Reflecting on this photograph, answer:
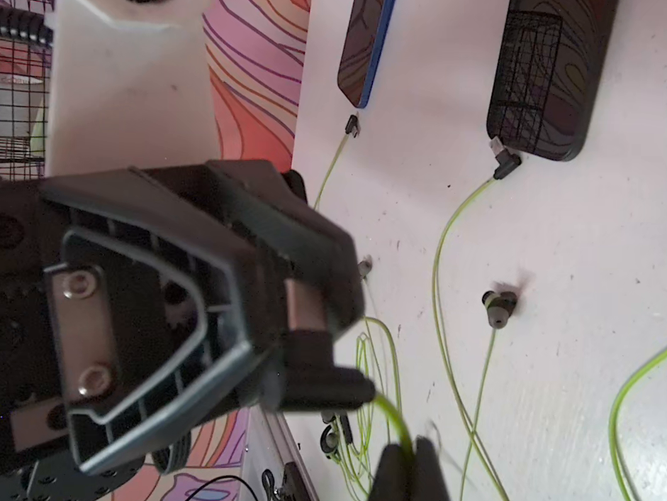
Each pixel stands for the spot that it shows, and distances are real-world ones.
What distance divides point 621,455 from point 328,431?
33.9 centimetres

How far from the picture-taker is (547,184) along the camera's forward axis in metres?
0.245

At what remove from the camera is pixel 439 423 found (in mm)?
344

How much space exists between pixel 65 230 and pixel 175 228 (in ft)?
0.148

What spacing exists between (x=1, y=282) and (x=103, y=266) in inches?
1.18

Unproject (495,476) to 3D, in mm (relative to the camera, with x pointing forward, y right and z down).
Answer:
(289, 99, 125)

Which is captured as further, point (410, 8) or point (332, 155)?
point (332, 155)

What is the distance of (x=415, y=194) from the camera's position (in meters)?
0.374

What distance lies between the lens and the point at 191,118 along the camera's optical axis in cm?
15.9

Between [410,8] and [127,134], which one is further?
[410,8]

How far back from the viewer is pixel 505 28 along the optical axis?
264 millimetres

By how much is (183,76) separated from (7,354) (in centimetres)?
8.5

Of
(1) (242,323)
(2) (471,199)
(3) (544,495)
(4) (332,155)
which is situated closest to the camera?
(1) (242,323)

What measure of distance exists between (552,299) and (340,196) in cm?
29.8

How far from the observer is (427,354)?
1.175ft

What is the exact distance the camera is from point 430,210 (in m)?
0.353

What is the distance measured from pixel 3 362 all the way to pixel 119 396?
40 mm

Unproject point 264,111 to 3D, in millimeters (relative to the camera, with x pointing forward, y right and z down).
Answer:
(689, -93, -188)

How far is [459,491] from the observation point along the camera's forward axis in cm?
32.1

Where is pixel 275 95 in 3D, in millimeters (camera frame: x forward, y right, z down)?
(686, -79, -209)

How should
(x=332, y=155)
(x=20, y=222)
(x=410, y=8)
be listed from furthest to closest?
1. (x=332, y=155)
2. (x=410, y=8)
3. (x=20, y=222)

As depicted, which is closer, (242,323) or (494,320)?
(242,323)

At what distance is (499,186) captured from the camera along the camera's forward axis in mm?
282
